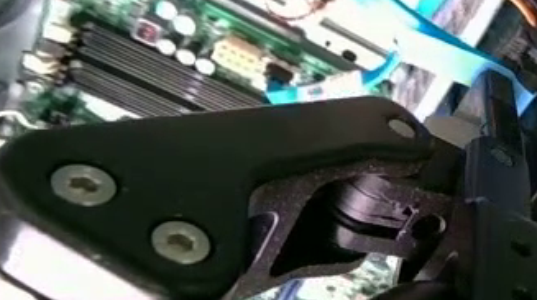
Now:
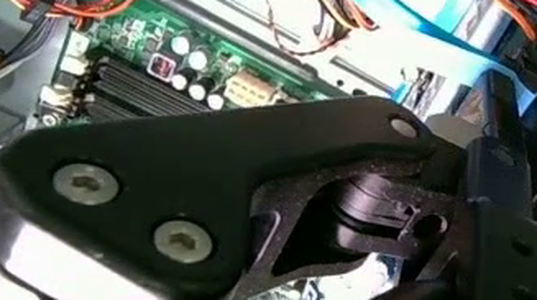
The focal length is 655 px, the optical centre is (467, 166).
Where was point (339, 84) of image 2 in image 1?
[327, 45]
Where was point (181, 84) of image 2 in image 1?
[168, 49]
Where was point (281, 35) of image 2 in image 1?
out of view
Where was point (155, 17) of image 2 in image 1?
out of view
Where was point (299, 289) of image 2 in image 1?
hidden
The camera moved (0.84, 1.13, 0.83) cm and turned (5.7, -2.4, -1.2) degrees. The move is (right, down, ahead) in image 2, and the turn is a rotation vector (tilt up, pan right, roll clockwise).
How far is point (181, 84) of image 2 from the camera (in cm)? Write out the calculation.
Match in image 1: (168, 49)
Lens distortion: small
Corrected for the turn = (168, 49) rotated by (-5.7, 2.4, 1.2) degrees = (206, 111)
Parallax in y = 111 − 84 = 27 px
Pixels from centre = 111 − 166 = -55 px
Depth = (focal length × move down − pixels from centre × move ahead) ÷ parallax = (655 × 1.13 − (-55) × 0.83) ÷ 27 = (740.15 − (-45.65)) ÷ 27 = 785.8 ÷ 27 = 29.1 cm
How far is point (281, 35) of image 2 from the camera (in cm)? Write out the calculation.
Match in image 1: out of view, so can't triangulate
Estimated depth ≈ 30.7 cm
